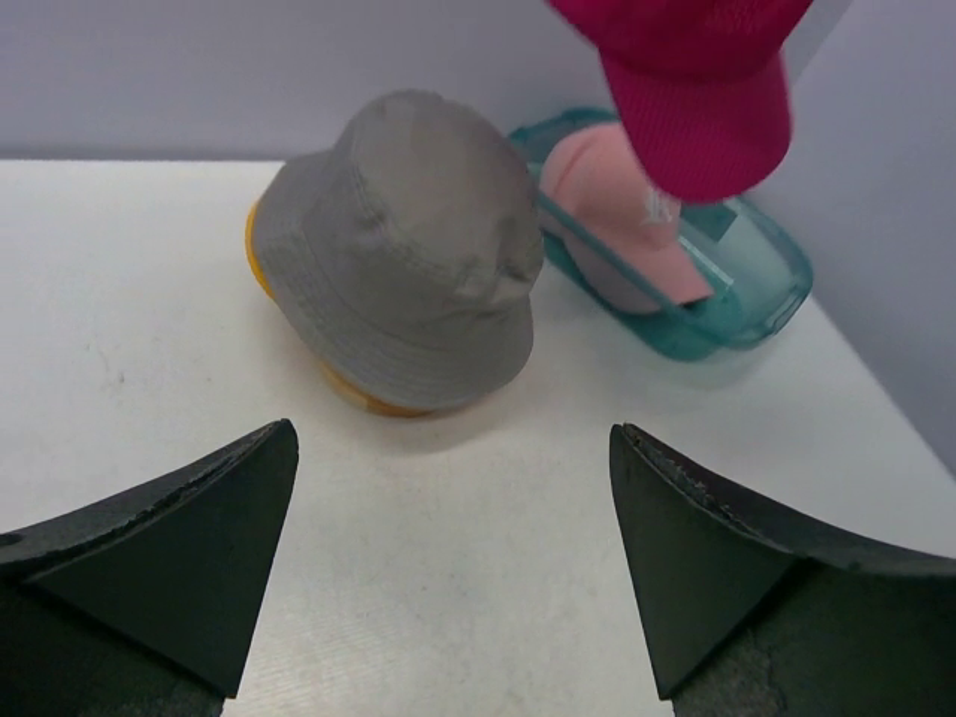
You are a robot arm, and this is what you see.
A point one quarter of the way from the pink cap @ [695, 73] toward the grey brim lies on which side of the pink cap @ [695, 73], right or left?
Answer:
Left.
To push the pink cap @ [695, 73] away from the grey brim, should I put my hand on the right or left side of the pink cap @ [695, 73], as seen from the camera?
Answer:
Left.
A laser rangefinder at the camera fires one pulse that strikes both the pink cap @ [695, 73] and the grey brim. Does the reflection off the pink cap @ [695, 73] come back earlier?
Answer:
Yes.
